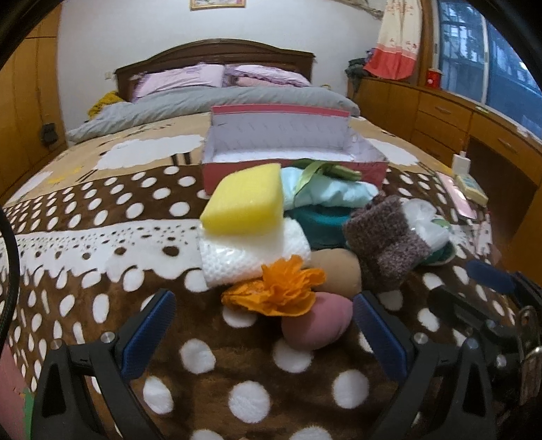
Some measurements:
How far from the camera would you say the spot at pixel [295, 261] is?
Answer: roughly 11.7 cm
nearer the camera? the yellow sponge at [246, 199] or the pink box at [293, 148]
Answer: the yellow sponge
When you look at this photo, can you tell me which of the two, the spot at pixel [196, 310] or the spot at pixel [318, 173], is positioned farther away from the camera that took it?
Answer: the spot at pixel [318, 173]
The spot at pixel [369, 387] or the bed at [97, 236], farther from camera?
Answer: the bed at [97, 236]
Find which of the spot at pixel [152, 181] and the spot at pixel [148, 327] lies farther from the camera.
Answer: the spot at pixel [152, 181]
